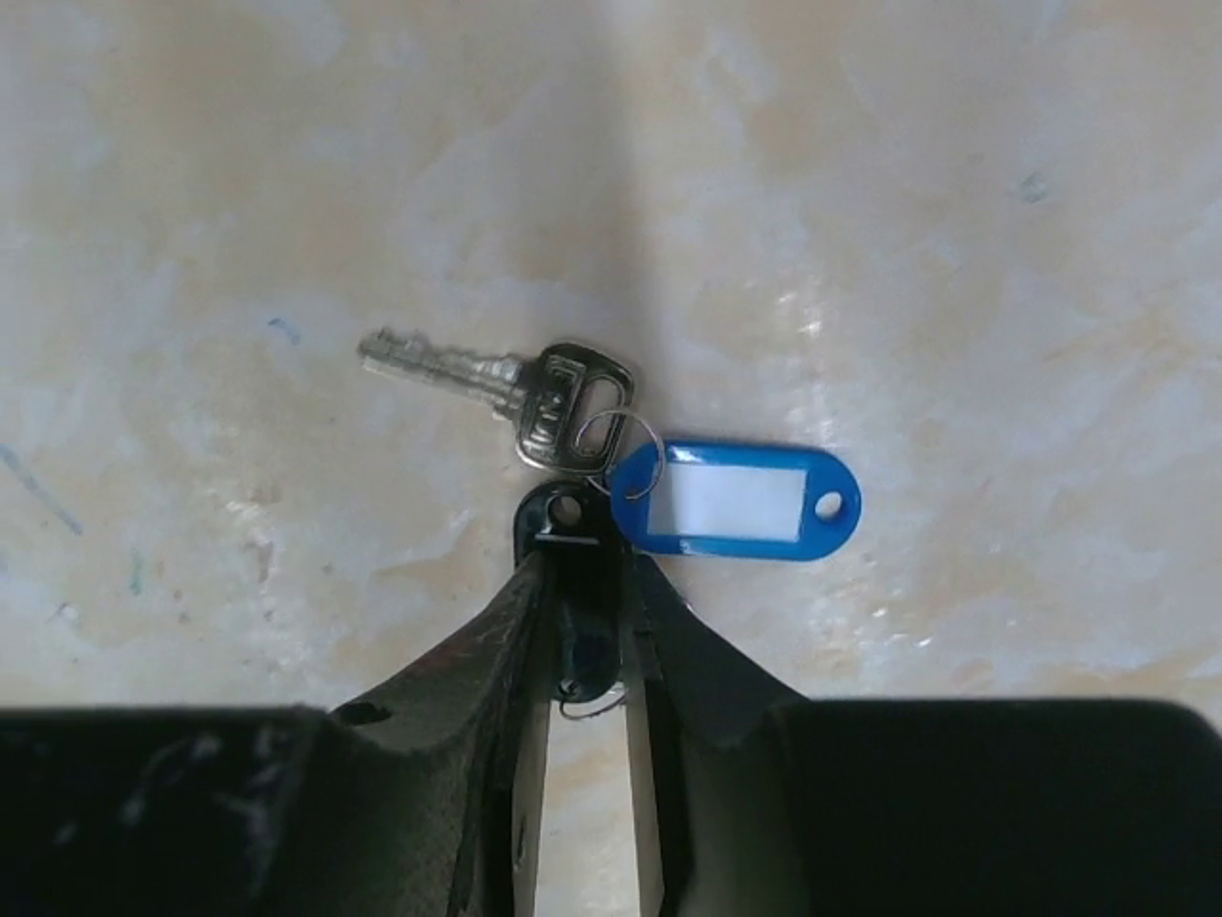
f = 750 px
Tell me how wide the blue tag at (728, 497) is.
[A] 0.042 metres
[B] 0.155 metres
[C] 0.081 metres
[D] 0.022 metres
[D] 0.022 metres
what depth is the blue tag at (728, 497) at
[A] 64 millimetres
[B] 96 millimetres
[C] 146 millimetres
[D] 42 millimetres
[C] 146 millimetres
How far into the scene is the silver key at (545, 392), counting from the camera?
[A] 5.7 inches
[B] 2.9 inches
[A] 5.7 inches
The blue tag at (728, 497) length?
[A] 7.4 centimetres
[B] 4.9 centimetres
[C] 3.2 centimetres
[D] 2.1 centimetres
[B] 4.9 centimetres
